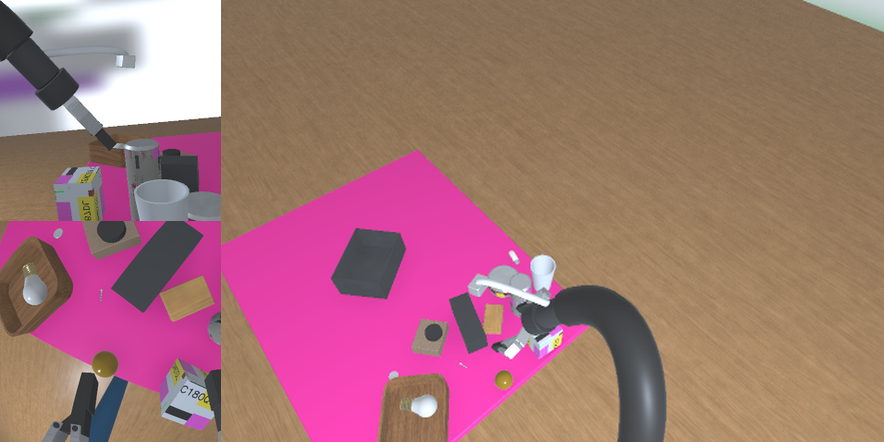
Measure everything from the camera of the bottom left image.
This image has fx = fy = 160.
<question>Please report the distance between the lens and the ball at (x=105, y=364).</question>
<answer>about 0.227 metres</answer>
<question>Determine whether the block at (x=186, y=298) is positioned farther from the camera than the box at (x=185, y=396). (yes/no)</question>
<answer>yes</answer>
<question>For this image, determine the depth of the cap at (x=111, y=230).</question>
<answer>about 0.189 metres</answer>
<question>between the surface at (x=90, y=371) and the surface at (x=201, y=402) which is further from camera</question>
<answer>the surface at (x=90, y=371)</answer>
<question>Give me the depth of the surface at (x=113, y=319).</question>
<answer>about 0.255 metres</answer>
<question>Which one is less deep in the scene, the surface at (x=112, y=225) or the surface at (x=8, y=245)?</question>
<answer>the surface at (x=112, y=225)</answer>
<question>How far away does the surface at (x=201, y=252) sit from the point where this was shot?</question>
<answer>about 0.202 metres</answer>
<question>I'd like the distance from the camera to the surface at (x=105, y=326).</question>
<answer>about 0.261 metres</answer>
